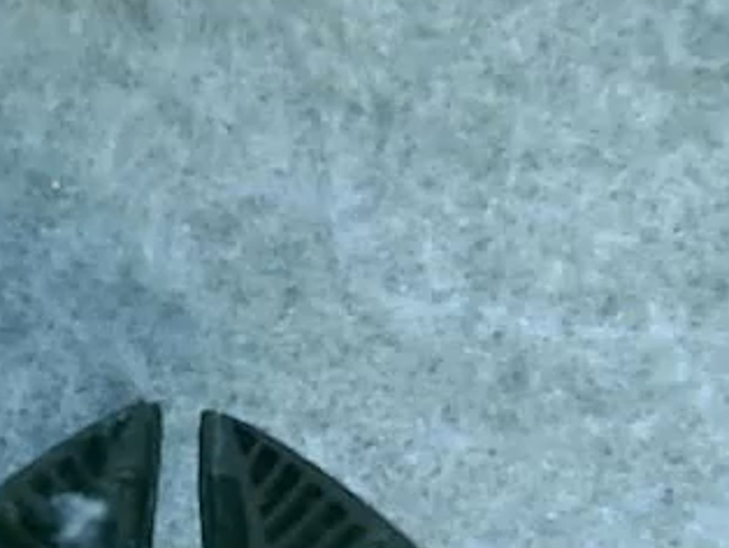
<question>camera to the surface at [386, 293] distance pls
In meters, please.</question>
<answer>0.139m</answer>
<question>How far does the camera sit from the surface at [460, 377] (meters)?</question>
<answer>0.140m</answer>
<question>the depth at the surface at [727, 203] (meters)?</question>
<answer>0.150m</answer>
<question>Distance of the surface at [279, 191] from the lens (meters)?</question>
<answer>0.136m</answer>
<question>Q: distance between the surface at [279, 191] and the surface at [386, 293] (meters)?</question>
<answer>0.019m</answer>
